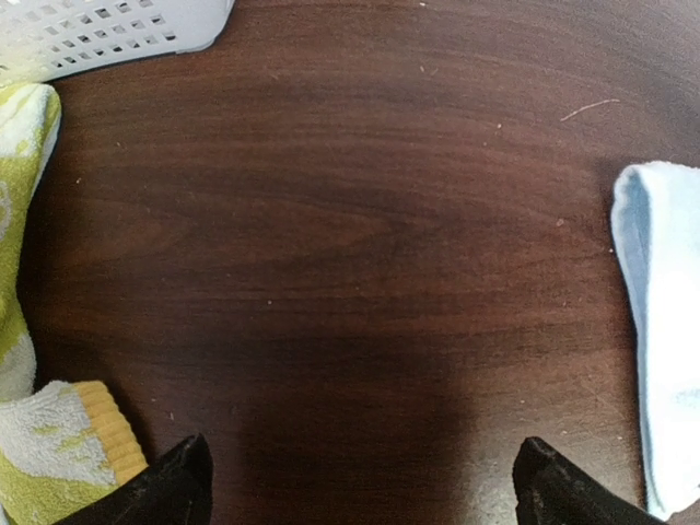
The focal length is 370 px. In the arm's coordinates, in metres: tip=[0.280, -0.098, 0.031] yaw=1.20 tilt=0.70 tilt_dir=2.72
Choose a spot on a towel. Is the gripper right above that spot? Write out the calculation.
Towel: at (657, 194)
Going straight down, the gripper lands at: (359, 449)
Offset right in the picture ≈ 0.119 m
Offset up in the picture ≈ 0.088 m
Picture right, in the arm's axes = (cos(yaw), sin(yaw)) = (cos(1.20), sin(1.20)) = (0.362, 0.932)
Picture up, in the arm's axes = (-sin(yaw), cos(yaw)) = (-0.932, 0.362)
Move = offset right * picture right + offset up * picture up = 0.119 * (0.362, 0.932) + 0.088 * (-0.932, 0.362) = (-0.039, 0.143) m
New position = tip + move = (0.280, -0.098) + (-0.039, 0.143) = (0.241, 0.045) m
Distance to move = sqrt((-0.039)^2 + 0.143^2) = 0.148 m
Lined up (within 0.02 m)? 0.148 >= 0.02, so no
